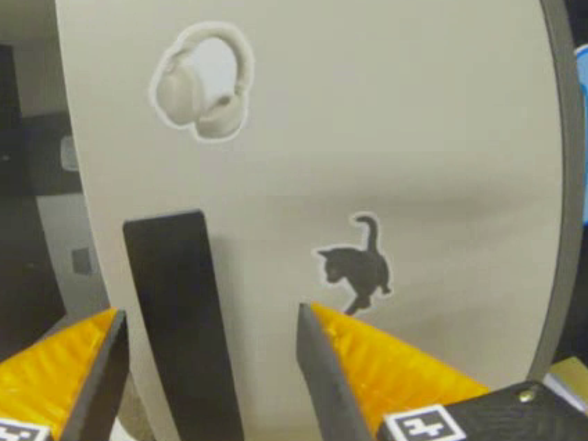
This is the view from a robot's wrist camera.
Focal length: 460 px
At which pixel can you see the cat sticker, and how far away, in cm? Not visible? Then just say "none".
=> column 354, row 261, 22 centimeters
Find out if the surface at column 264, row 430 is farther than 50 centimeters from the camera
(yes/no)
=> no
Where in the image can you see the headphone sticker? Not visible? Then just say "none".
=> column 204, row 79
